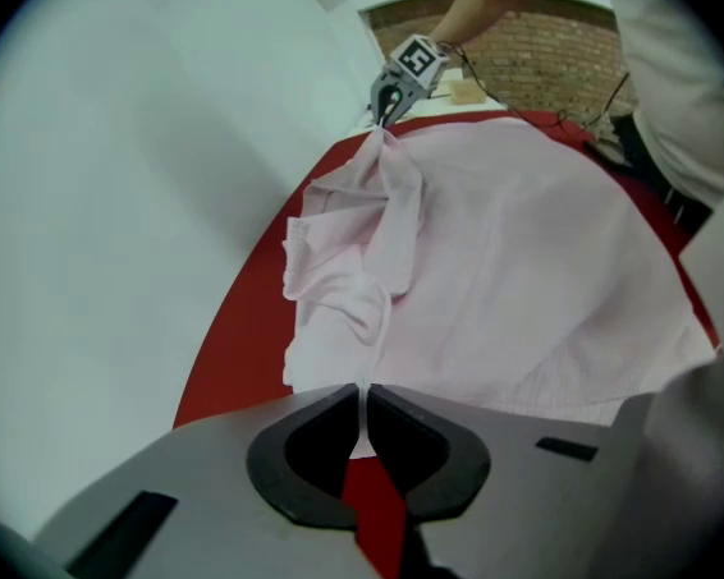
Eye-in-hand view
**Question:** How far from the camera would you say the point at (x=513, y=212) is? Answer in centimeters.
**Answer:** 16.3

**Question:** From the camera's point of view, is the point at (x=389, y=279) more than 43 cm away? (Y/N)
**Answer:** N

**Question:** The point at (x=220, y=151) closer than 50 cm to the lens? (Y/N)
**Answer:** Y

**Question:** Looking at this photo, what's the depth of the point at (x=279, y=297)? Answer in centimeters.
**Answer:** 24.5

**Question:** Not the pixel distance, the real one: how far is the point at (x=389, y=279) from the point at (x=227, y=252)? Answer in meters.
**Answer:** 0.312

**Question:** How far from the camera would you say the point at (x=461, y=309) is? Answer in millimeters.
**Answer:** 149

